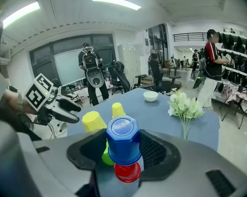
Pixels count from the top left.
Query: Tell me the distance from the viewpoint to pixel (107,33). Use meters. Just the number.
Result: 2.41
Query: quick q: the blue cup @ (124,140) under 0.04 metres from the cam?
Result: no
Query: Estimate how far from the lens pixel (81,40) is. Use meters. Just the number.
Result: 2.06
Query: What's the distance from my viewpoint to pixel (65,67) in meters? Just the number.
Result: 2.12
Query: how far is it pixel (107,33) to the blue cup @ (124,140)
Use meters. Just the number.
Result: 3.89
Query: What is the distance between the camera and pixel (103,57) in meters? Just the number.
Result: 2.78
